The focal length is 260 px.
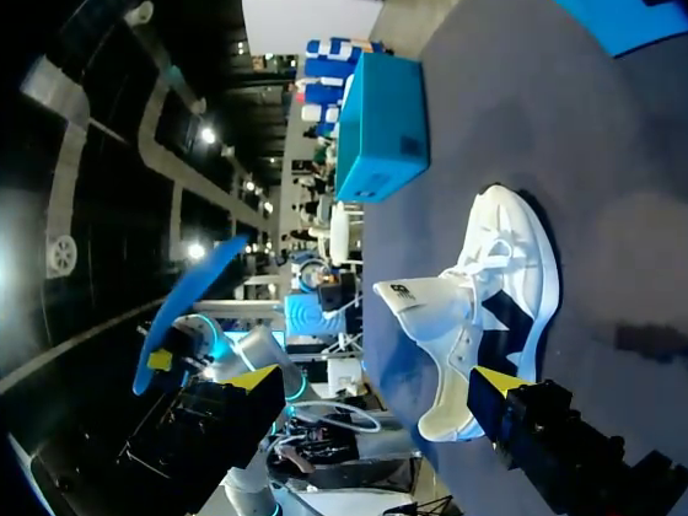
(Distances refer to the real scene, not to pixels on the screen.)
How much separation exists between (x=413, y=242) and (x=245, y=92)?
7.448m

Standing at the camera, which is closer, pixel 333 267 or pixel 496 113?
pixel 496 113

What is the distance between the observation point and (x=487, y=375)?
0.278 ft

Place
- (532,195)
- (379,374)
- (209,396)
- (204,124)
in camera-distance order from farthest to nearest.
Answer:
1. (204,124)
2. (379,374)
3. (532,195)
4. (209,396)

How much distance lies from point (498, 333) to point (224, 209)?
7.789 meters

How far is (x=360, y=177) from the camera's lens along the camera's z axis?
570 mm

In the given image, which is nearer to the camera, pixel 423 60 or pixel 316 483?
pixel 423 60

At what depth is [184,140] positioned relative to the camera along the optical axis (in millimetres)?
5297

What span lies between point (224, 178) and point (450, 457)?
26.647 feet

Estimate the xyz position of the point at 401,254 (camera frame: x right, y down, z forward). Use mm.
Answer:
(143, -8, 639)

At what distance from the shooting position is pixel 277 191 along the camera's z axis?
7407 mm

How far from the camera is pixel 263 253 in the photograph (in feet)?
22.992

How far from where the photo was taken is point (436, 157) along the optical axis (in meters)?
0.443

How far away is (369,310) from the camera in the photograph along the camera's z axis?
3.152ft

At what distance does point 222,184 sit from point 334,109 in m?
4.630

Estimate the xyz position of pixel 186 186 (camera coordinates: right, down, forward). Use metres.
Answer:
(-4.188, -1.923, 5.711)

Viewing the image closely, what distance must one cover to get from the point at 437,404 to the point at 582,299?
0.648ft

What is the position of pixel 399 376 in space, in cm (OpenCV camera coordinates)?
(14.5, 31.8, 63.0)

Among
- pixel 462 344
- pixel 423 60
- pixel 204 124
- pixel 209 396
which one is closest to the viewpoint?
pixel 209 396

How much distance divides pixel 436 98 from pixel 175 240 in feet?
22.114

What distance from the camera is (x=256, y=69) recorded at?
498.8 centimetres

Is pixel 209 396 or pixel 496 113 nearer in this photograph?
pixel 209 396

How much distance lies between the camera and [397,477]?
207.4 cm
